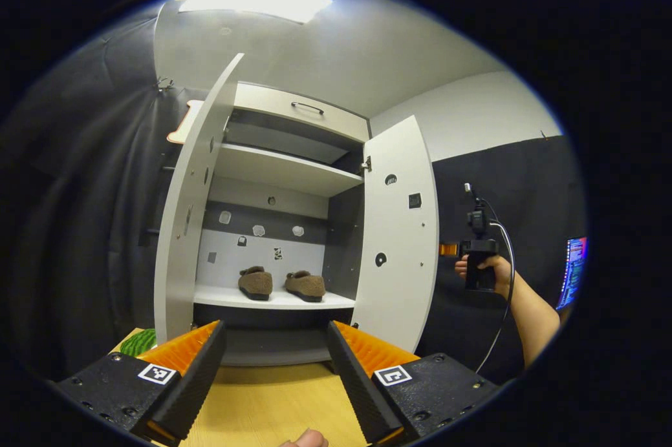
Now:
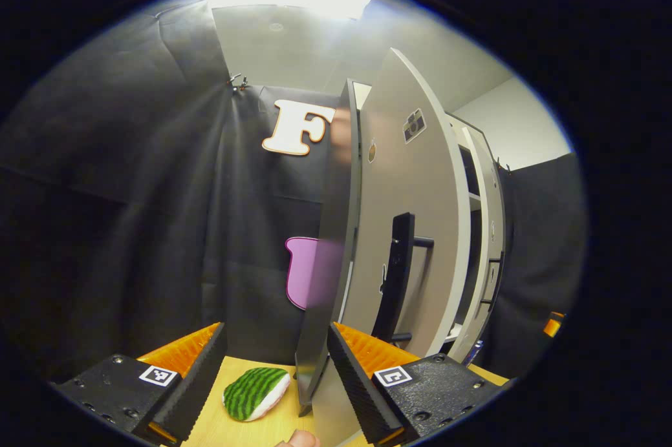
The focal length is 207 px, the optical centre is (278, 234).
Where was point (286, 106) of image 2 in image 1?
[195, 105]
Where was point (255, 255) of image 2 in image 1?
[151, 229]
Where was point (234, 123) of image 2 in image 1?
[151, 119]
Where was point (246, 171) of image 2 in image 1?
[152, 160]
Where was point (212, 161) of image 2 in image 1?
[126, 151]
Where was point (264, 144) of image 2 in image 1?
[169, 137]
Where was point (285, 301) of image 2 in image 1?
hidden
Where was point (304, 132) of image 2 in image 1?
hidden
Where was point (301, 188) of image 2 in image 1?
hidden
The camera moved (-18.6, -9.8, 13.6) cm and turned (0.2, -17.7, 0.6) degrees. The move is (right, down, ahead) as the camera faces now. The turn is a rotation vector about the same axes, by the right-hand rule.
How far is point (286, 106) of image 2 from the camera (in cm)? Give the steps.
In image 1: (195, 105)
Lens distortion: too large to triangulate
Depth by eye ≈ 70.3 cm
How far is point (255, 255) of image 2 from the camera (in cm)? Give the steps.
In image 1: (151, 229)
Lens distortion: too large to triangulate
Depth by eye ≈ 69.7 cm
